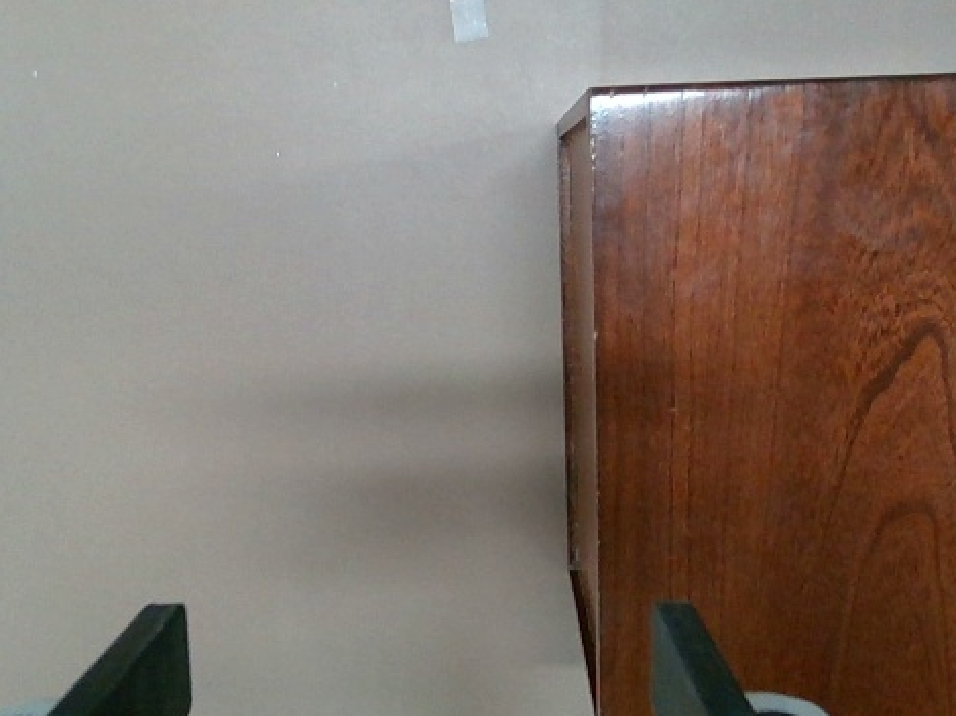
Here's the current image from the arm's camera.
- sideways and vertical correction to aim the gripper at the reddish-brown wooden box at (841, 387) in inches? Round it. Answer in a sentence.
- For the TCP to aim directly at the reddish-brown wooden box at (841, 387), the required in-plane correction is 7 in to the right and 1 in up.
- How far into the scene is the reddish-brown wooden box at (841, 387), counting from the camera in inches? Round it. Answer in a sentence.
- Looking through the camera, the reddish-brown wooden box at (841, 387) is about 15 in away.
